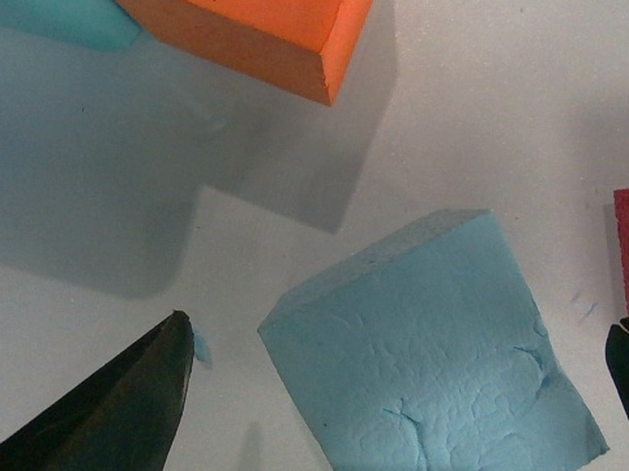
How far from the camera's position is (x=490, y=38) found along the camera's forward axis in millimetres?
171

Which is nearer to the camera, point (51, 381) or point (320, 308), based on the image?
point (320, 308)

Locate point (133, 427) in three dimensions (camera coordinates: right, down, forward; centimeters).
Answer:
(-2.7, 2.9, 8.2)

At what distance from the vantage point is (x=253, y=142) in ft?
0.574

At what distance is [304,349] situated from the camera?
0.115 m

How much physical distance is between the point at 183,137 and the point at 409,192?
0.255ft

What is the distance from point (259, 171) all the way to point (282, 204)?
13mm

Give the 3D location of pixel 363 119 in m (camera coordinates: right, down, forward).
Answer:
(0.017, -0.039, 0.173)

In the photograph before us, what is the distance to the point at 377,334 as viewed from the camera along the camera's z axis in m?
0.114

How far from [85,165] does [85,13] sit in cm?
5.5

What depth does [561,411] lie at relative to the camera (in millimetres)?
113

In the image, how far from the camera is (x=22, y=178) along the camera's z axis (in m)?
0.178

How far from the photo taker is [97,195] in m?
0.178

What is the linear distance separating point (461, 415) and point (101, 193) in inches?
5.22

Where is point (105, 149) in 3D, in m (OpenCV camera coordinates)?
(-0.069, -0.029, 0.177)

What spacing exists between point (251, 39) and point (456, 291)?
7.5 centimetres

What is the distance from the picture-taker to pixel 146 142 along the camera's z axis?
17.6 cm

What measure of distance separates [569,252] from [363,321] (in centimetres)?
9.6

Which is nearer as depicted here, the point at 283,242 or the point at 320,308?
the point at 320,308

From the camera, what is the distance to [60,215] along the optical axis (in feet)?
0.585

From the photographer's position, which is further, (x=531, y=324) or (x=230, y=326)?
(x=230, y=326)
